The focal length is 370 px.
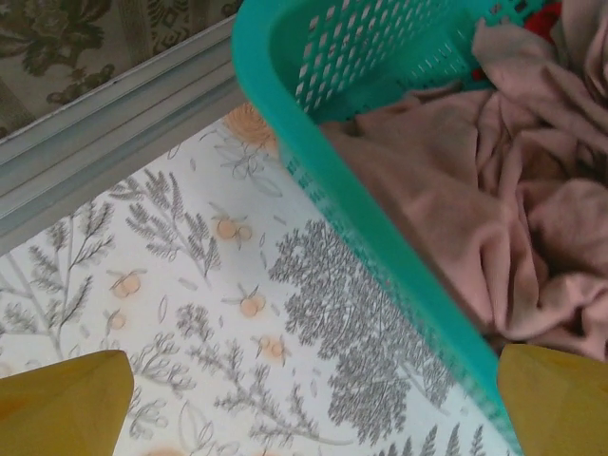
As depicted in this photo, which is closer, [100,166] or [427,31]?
[100,166]

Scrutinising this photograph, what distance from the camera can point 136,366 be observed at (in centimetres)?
19.5

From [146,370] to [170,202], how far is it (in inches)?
3.66

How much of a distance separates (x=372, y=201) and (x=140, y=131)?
157 millimetres

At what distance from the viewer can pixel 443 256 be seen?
6.28 inches

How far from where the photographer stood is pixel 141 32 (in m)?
0.237

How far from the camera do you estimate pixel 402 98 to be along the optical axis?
0.847ft

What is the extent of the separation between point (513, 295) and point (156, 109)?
21.9 centimetres

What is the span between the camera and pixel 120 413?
0.089m

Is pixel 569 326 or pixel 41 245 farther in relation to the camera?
pixel 41 245

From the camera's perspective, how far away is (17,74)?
0.202m

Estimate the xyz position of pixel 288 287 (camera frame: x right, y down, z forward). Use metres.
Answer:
(-0.012, 0.036, 0.227)

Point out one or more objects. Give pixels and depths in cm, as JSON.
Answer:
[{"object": "salmon-pink t-shirt", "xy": [475, 190], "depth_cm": 17.5}]

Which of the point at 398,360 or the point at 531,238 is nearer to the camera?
the point at 531,238

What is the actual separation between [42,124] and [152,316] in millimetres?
138

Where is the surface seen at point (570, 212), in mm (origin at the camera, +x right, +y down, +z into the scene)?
(127, -8, 176)

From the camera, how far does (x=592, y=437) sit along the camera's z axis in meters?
0.064

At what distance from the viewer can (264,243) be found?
0.227 m
